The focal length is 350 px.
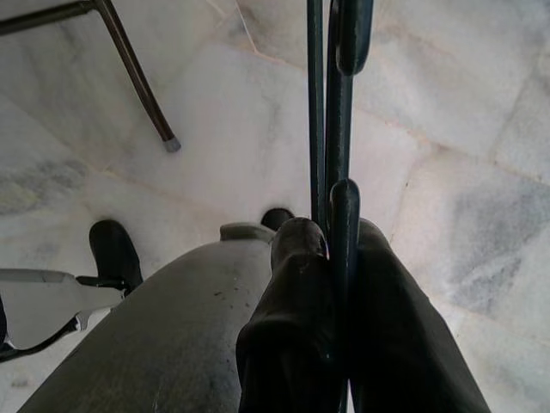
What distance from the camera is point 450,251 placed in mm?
603

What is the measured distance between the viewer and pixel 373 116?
59.8cm

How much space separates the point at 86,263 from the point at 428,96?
67.3 cm

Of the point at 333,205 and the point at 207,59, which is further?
the point at 207,59

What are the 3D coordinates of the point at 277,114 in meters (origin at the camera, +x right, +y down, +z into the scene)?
(0.002, -0.152, 0.604)

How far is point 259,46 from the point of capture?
602mm

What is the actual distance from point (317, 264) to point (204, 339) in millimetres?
58

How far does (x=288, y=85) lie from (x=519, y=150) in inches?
16.15

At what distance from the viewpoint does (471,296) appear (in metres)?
0.606

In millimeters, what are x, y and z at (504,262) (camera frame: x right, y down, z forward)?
(397, 104, 601)

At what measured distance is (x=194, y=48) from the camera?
0.608 meters

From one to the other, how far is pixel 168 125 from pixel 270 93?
0.181 metres

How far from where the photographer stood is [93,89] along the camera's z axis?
616 millimetres

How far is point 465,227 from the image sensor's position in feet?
1.966

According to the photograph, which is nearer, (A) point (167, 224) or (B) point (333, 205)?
(B) point (333, 205)

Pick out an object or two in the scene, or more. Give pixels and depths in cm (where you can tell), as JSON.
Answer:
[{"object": "thin black hanger", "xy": [339, 102]}, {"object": "rack leg", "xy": [134, 69], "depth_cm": 50.2}]

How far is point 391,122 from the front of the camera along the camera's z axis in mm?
598

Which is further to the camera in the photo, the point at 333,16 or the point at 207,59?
the point at 207,59
